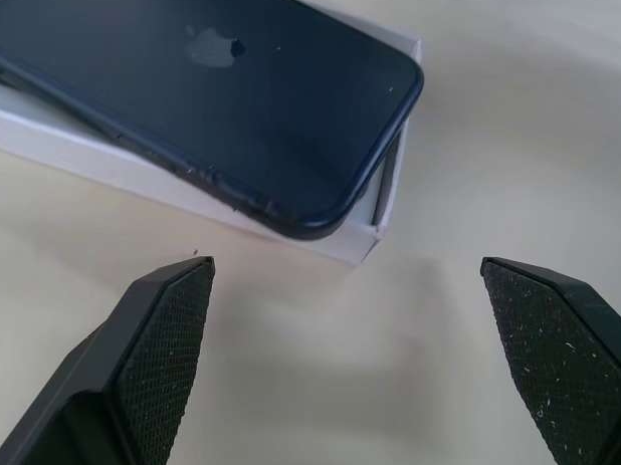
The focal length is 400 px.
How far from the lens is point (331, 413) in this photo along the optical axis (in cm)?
10.7

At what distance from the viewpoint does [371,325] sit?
0.399 ft

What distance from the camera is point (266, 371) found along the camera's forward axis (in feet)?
0.36

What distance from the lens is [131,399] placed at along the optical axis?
0.194ft

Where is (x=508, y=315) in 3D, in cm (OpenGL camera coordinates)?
(4.6, -1.9, -9.1)

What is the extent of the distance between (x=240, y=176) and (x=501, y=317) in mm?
73

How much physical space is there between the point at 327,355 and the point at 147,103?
86mm

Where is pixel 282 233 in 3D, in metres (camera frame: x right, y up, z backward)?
(-0.007, 0.000, -0.099)

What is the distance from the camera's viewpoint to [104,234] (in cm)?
12.1

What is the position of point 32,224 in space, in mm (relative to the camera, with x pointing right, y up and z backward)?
(-85, 2, -121)

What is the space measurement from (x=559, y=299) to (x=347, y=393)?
2.44 inches

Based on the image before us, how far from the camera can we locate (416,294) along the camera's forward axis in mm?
128

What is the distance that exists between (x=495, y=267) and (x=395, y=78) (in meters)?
0.07

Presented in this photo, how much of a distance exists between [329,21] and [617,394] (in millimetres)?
134

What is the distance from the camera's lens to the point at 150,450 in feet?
0.21

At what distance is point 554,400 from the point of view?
7.2 centimetres

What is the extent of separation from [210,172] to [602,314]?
86 mm

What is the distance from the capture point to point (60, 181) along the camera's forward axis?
128 mm
